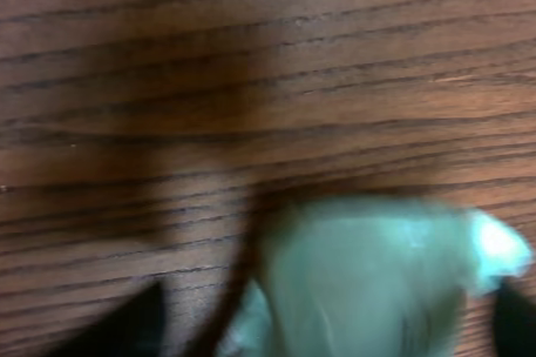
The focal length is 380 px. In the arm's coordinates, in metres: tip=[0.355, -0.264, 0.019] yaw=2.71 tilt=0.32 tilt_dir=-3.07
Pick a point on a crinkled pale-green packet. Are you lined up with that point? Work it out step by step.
Crinkled pale-green packet: pixel (375, 263)
Where the gripper would land: (305, 263)
Error right in the image ≈ 0.021 m
Error up in the image ≈ -0.002 m
Image right, in the arm's axes = (cos(yaw), sin(yaw)) = (cos(2.71), sin(2.71)) = (-0.908, 0.418)
Image up, in the arm's axes = (-sin(yaw), cos(yaw)) = (-0.418, -0.908)
Move = error right × image right + error up × image up = 0.021 × (-0.908, 0.418) + (-0.002) × (-0.418, -0.908) = (-0.018, 0.011) m
New position = tip + move = (0.355, -0.264) + (-0.018, 0.011) = (0.337, -0.253) m
Length of the move = √((-0.018)² + 0.011²) = 0.021 m
Lined up (within 0.02 m)? 0.021 ≥ 0.02, so no
